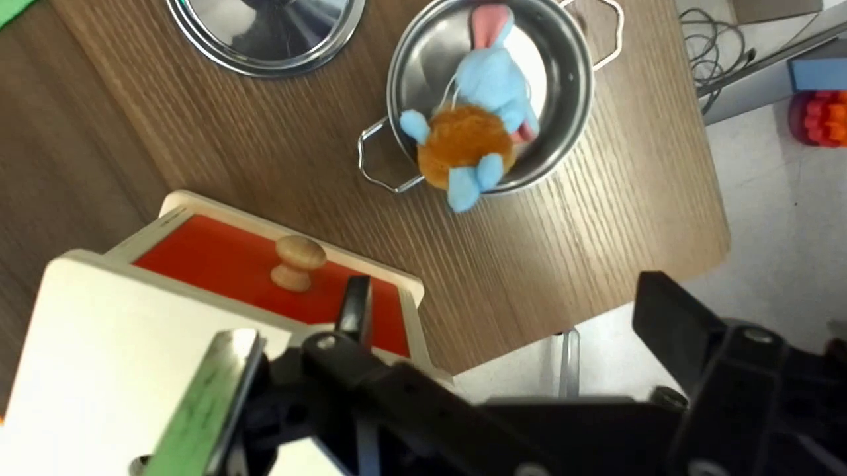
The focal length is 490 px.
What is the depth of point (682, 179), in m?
0.29
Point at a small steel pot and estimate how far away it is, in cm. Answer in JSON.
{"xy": [545, 41], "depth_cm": 24.6}
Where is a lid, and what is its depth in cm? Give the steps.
Pixel: (272, 38)
Opposite edges: (189, 38), (349, 38)
Size in the image = 349 - 189 = 160 px
Physical size ≈ 7.9 cm
Distance from the camera = focal length · physical size / size in the image = 490 · 7.9 / 160 = 24.2 cm
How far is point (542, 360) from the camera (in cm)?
115.5
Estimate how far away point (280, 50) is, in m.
0.25
